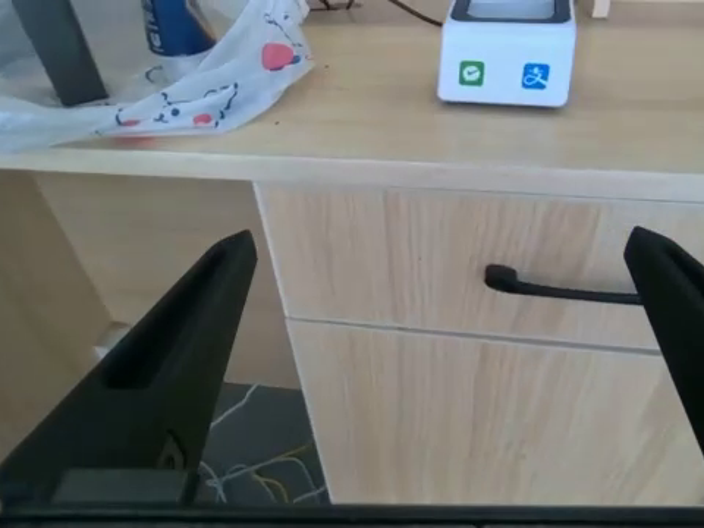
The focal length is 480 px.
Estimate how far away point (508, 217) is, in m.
0.319
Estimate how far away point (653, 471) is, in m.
0.521
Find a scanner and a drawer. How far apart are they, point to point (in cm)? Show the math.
Scanner: at (508, 62), depth ≈ 34.1 cm
Drawer: at (558, 286), depth ≈ 35.4 cm
Gap across the image ≈ 16.6 cm
Depth gap = 35.4 − 34.1 = 1.3 cm
Total distance = √(gap across the image² + depth gap²) = √(16.6² + 1.3²) = 16.7 cm
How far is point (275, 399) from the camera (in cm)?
123.8
